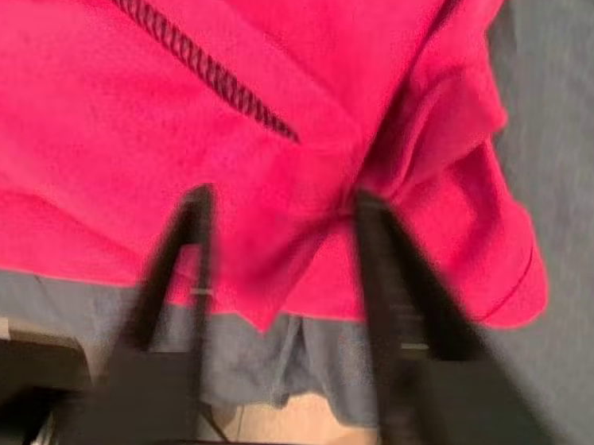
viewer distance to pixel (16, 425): 0.553 m.
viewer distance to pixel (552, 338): 0.191 m.
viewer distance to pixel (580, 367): 0.196 m.
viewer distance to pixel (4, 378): 0.543 m.
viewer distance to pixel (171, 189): 0.157 m.
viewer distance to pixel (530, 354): 0.193 m.
